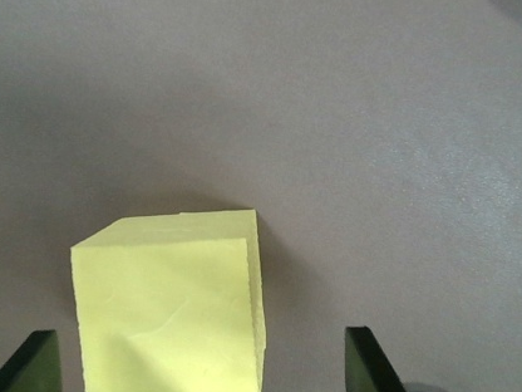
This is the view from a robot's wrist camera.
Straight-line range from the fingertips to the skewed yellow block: 2 cm.
